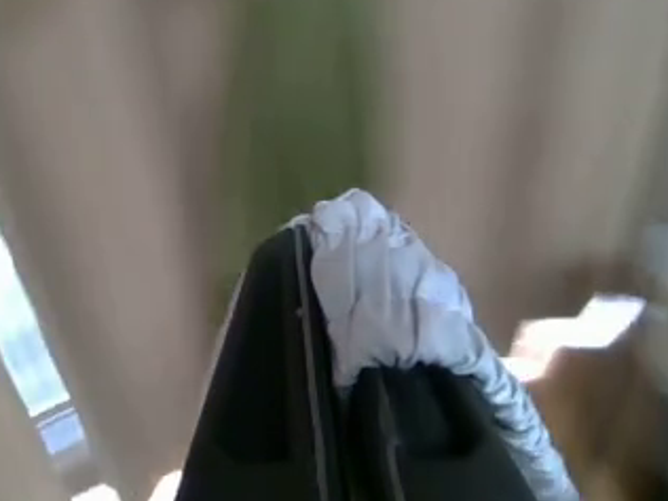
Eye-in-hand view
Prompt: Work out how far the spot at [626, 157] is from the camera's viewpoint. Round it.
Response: 94cm

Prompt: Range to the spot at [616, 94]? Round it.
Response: 87cm

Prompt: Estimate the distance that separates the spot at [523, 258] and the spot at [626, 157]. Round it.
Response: 18cm

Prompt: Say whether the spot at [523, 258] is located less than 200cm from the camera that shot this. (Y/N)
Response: Y

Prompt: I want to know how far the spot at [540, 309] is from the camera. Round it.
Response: 105cm

